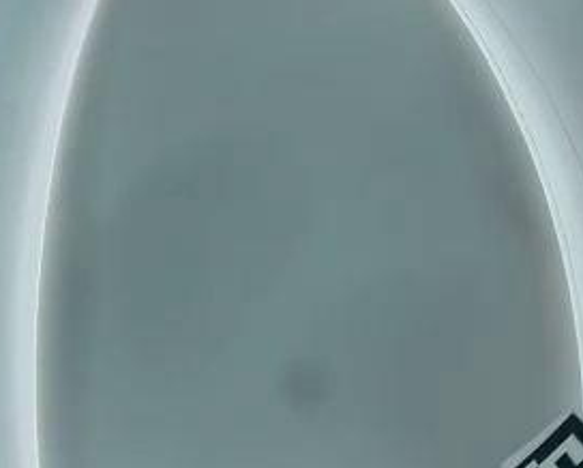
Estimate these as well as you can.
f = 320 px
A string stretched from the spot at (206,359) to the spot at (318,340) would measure 13.9 cm.
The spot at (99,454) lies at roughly 31.3 cm from the camera.
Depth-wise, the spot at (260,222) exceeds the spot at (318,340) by 6.4 cm.
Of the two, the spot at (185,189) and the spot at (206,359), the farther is the spot at (185,189).
